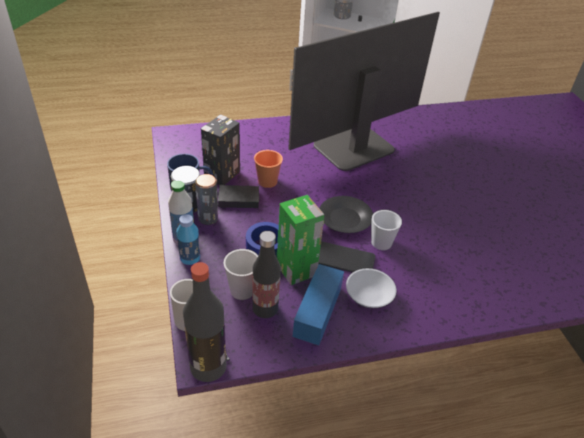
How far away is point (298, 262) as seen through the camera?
51.46 inches

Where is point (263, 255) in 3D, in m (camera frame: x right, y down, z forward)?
(-0.058, 0.076, 1.159)

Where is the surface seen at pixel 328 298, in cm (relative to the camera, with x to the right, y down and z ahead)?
(8.2, 17.6, 125.0)

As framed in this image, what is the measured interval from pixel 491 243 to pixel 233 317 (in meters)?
0.717

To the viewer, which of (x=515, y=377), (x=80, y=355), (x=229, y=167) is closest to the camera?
(x=229, y=167)

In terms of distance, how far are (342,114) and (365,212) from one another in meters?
0.315

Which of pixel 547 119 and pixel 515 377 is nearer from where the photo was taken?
pixel 547 119

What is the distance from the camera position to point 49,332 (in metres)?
1.519

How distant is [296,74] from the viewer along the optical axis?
1.456 meters

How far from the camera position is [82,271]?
2.156 meters

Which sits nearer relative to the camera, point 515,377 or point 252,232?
point 252,232

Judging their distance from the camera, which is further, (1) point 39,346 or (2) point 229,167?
(2) point 229,167

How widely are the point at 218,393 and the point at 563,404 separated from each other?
4.240ft

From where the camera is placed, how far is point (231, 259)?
50.93 inches

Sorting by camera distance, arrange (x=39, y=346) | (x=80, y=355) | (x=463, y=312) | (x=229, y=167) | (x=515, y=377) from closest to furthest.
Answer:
1. (x=463, y=312)
2. (x=39, y=346)
3. (x=229, y=167)
4. (x=80, y=355)
5. (x=515, y=377)

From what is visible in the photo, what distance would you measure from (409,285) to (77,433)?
3.653 feet

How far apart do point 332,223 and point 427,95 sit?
1.535 m

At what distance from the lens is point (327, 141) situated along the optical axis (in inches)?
70.26

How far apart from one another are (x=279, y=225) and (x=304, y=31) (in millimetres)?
1441

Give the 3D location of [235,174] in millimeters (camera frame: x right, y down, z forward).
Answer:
(-166, -129, 1646)

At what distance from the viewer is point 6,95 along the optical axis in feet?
4.523

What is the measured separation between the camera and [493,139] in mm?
1861

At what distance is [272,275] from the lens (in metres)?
1.183
